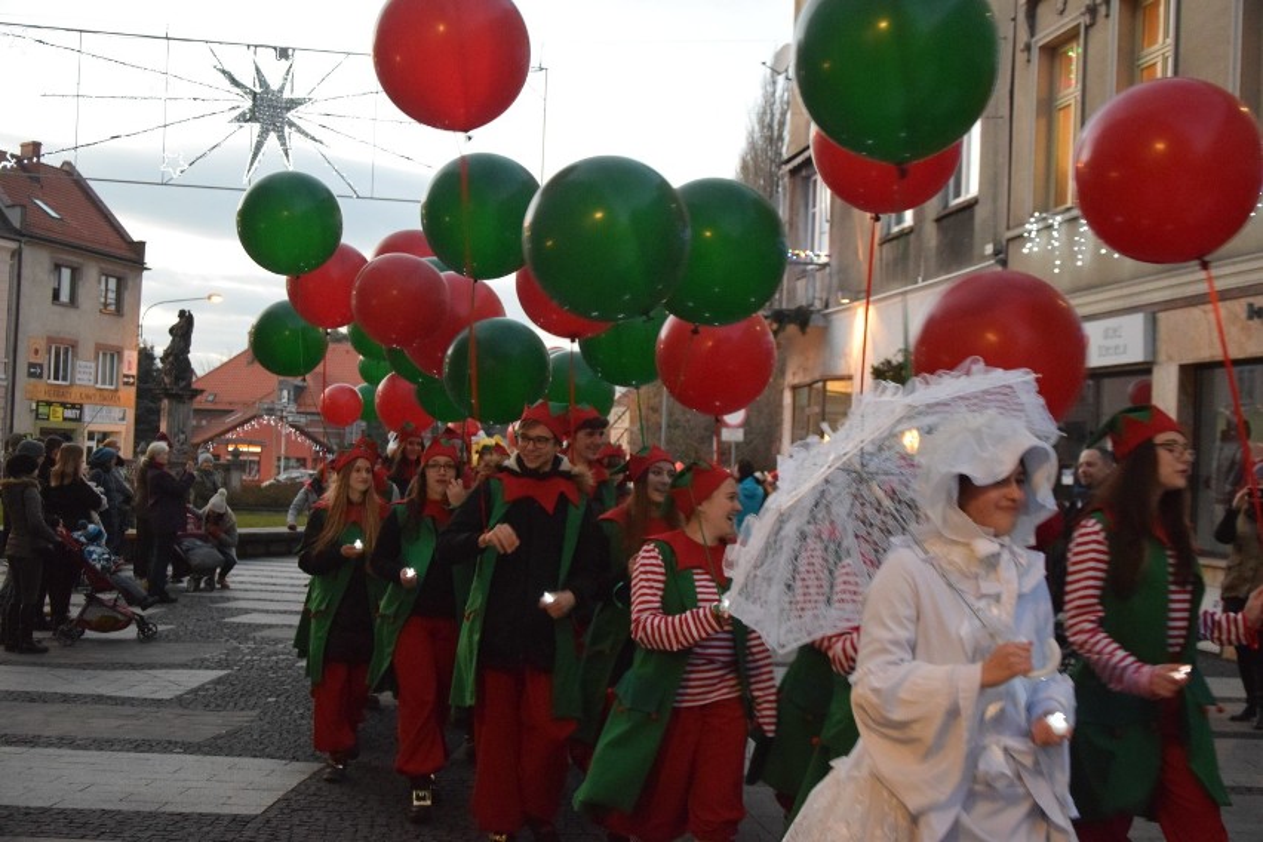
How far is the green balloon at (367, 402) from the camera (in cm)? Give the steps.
Edge pixels: (365, 383), (370, 422)
Actual span ≈ 36.5 cm
Span in the image = √((370 - 365)² + (422 - 383)²) = 39 px
Focal length ≈ 1450 px
Depth = focal length · actual span / span in the image = 1450 · 36.5 / 39 = 1357.1 cm
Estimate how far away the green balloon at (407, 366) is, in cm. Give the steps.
Edge pixels: (386, 351), (424, 383)
Actual span ≈ 35.7 cm
Span in the image = √((424 - 386)² + (383 - 351)²) = 50 px
Depth = focal length · actual span / span in the image = 1450 · 35.7 / 50 = 1035.3 cm
